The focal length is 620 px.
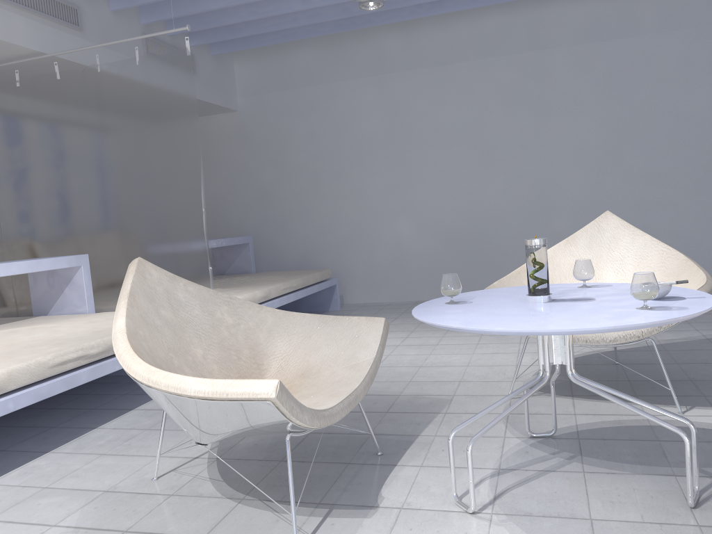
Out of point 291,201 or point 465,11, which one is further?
point 291,201

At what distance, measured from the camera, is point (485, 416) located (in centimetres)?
245

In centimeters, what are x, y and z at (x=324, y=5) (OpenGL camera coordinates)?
(-24, 199, -470)

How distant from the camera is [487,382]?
2913 mm

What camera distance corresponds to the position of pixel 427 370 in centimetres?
323

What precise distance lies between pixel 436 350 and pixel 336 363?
168cm

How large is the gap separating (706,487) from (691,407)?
0.71 meters

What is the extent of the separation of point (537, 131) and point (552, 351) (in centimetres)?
402

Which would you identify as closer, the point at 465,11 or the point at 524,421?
the point at 524,421

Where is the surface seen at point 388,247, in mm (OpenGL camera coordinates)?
(309, 183, -5895)

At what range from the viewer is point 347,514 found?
68.3 inches

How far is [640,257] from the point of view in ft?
9.12

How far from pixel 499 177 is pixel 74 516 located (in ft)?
14.8

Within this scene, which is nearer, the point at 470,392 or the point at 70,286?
the point at 470,392

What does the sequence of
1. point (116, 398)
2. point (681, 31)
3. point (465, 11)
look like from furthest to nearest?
point (465, 11) → point (681, 31) → point (116, 398)

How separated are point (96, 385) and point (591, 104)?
4.41 m

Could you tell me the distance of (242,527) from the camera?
1.71 meters

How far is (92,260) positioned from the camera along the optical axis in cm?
381

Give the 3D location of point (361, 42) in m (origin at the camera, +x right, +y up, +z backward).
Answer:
(0.05, 2.11, -5.77)

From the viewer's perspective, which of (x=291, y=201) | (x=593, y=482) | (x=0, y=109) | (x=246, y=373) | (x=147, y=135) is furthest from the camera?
(x=291, y=201)

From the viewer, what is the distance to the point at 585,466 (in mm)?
1911

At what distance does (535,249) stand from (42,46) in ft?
11.2

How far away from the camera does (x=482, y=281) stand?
18.6 ft
